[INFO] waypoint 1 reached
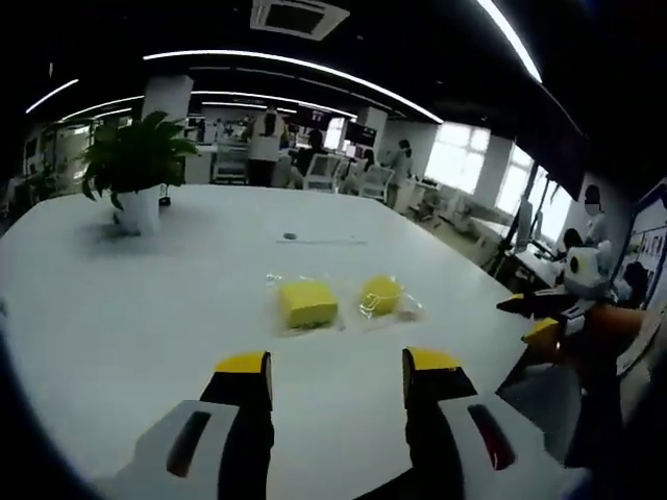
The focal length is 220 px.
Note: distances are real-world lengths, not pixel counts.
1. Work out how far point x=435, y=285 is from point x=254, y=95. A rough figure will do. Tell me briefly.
Just about 651 cm.
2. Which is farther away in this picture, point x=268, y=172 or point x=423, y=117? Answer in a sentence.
Point x=423, y=117 is farther.
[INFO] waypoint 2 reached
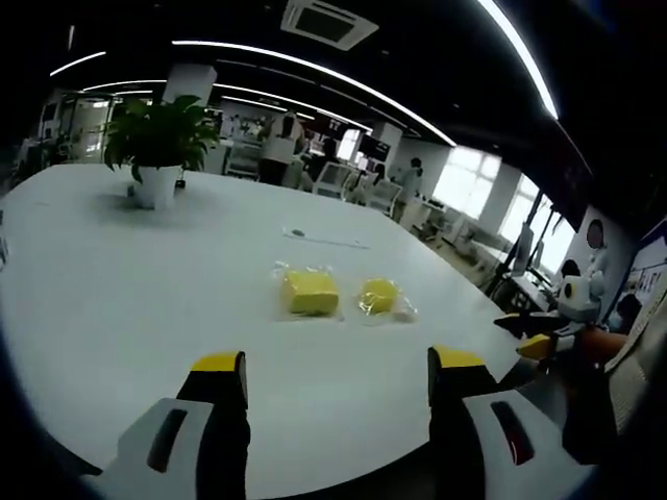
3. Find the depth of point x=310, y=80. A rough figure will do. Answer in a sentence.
The depth is 420 cm.
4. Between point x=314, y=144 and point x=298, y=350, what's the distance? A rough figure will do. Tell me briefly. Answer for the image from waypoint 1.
Around 290 cm, point to point.
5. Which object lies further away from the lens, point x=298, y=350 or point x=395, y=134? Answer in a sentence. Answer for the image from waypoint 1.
I'd go with point x=395, y=134.
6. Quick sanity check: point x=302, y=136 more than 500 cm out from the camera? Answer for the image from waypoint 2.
no
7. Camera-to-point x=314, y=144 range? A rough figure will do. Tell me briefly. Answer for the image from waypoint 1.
Roughly 273 cm.
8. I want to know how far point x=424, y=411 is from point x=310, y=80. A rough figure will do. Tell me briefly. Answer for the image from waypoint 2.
596 cm or so.
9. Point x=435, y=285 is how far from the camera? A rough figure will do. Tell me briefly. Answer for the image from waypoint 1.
About 57 cm.
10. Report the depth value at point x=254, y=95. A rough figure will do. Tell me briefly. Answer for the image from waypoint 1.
Approximately 466 cm.
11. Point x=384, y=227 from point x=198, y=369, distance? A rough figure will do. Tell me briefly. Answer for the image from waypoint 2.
Just about 108 cm.
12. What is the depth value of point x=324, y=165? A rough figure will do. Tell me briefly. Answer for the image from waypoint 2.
Close to 261 cm.
